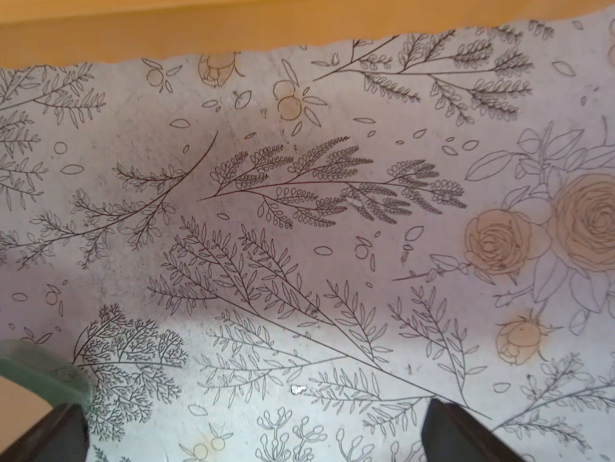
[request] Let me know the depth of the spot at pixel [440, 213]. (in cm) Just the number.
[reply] 16.6
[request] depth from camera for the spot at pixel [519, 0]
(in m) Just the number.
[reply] 0.134
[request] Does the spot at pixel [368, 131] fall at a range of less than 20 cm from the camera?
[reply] Yep.
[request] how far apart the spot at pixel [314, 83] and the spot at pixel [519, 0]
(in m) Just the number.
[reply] 0.075
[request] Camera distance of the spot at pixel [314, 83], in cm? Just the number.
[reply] 16.1
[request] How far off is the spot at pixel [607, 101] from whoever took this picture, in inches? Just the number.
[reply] 6.7
